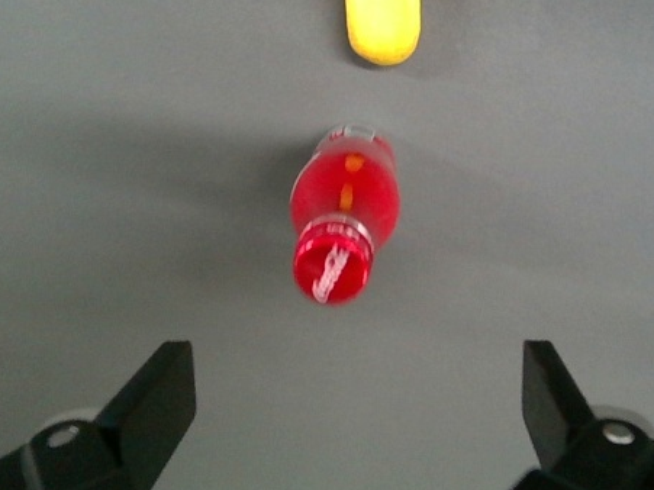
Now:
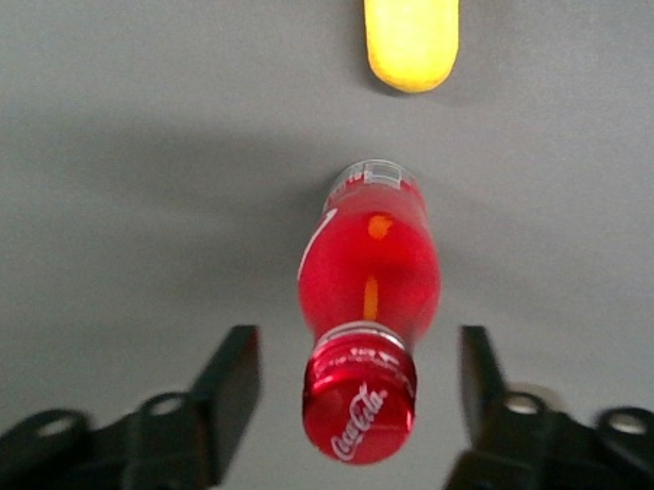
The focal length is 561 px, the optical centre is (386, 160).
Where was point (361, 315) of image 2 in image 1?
[336, 209]
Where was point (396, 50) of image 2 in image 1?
[370, 30]
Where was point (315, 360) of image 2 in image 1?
[301, 241]
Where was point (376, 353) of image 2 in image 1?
[344, 229]
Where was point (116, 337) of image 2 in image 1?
[136, 270]
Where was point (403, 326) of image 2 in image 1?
[367, 225]
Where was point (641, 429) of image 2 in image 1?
on the gripper
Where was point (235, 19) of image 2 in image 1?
[239, 3]
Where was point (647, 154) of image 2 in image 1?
[580, 120]
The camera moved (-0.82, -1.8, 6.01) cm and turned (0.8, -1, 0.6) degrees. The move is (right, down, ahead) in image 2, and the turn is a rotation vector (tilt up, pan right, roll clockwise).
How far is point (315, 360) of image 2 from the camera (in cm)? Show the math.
Same point in image 1: (301, 241)
Lens distortion: small
Without the rotation = (301, 241) rotated by (-0.8, 1, -0.6) degrees = (312, 250)
Parallax in y = 250 - 360 = -110 px
Pixels from centre = 250 - 160 = 90 px
Depth = (focal length * move down - pixels from centre * move ahead) / parallax = (561 * (-1.8) - 90 * 6.01) / (-110) = (-1009.8 - 540.9) / (-110) = -1550.7 / (-110) = 14.1 cm
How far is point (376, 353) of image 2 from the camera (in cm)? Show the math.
Same point in image 1: (344, 229)
Lens distortion: small
Without the rotation = (344, 229) rotated by (-0.8, 1, -0.6) degrees = (355, 237)
Parallax in y = 237 - 353 = -116 px
Pixels from centre = 237 - 160 = 77 px
Depth = (focal length * move down - pixels from centre * move ahead) / parallax = (561 * (-1.8) - 77 * 6.01) / (-116) = (-1009.8 - 462.77) / (-116) = -1472.57 / (-116) = 12.7 cm
